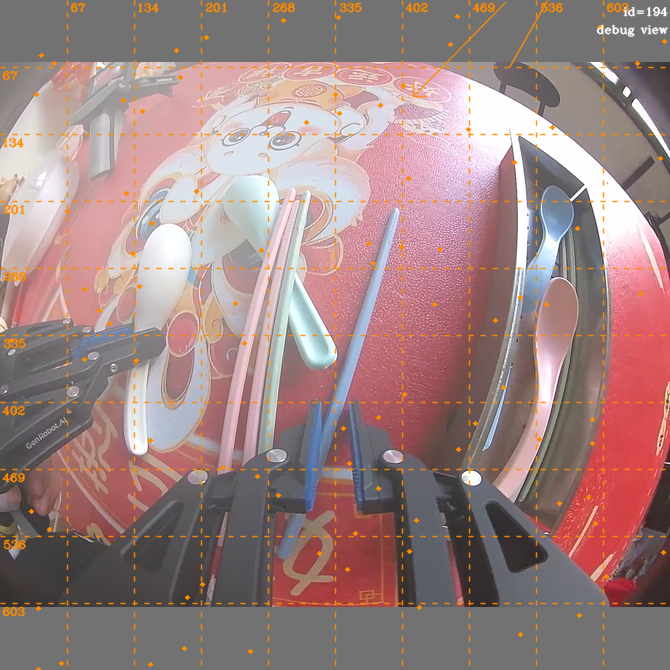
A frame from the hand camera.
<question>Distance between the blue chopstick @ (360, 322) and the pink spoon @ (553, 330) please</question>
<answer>approximately 127 mm</answer>
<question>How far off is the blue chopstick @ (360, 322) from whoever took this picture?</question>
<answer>approximately 136 mm</answer>
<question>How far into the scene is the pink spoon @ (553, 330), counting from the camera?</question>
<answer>approximately 119 mm</answer>
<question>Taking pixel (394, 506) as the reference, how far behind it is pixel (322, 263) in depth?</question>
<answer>approximately 78 mm</answer>
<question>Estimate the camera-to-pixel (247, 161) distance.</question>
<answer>approximately 163 mm</answer>
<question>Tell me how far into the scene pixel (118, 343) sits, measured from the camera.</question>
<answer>approximately 104 mm</answer>
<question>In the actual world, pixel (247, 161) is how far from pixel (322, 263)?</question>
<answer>approximately 119 mm</answer>
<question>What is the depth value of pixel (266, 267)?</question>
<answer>approximately 130 mm</answer>
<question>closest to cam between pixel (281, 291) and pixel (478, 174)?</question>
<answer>pixel (281, 291)</answer>
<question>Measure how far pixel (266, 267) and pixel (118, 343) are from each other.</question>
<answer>approximately 94 mm</answer>
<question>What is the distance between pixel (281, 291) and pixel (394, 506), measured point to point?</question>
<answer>approximately 109 mm</answer>
